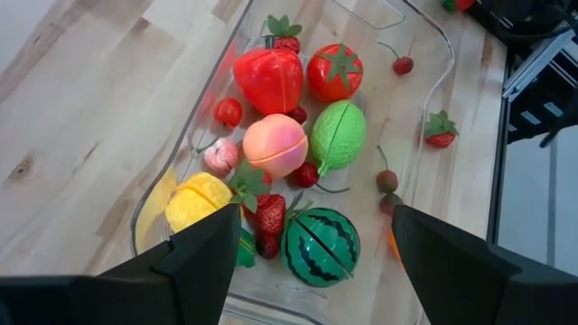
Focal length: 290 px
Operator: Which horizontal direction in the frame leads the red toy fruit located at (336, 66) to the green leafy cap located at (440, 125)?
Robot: right
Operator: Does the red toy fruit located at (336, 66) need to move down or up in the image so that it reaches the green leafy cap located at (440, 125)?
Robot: down
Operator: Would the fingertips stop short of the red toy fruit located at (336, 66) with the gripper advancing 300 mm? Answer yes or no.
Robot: No.
